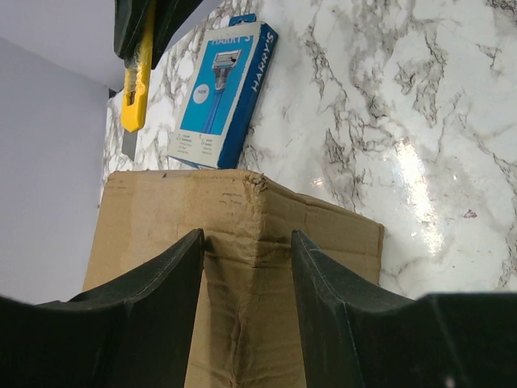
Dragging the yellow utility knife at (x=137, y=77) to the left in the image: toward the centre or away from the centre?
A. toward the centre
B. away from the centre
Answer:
B. away from the centre
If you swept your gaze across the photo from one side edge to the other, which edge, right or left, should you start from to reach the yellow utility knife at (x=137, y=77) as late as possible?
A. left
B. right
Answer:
B. right
